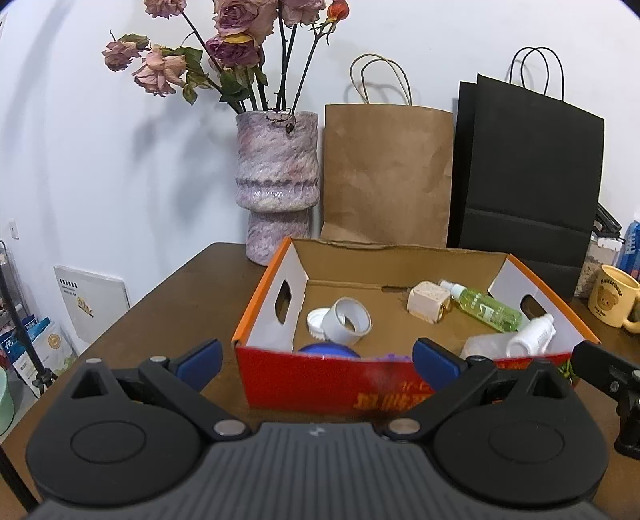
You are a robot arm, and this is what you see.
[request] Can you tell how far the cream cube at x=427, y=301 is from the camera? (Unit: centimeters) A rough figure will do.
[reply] 34 centimeters
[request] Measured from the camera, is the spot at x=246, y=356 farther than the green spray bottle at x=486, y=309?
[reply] No
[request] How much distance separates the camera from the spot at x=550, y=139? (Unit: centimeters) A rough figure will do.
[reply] 31 centimeters
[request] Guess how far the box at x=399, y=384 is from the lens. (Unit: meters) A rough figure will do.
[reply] 0.20 meters
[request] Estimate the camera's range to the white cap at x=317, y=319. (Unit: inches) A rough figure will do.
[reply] 13 inches
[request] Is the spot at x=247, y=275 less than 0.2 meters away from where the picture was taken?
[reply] No
